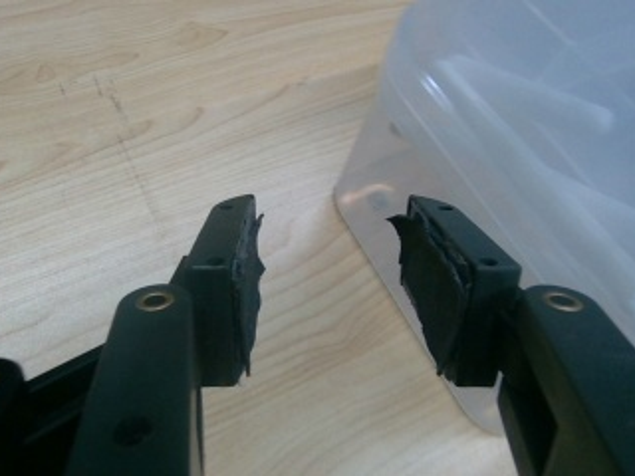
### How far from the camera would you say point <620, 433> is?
2.0 in.

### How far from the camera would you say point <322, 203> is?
10.4 in.

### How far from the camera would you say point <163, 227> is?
9.2 in.

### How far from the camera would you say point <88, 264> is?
8.5 in.

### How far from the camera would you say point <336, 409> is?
8.3 in.

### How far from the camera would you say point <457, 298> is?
3.3 in.

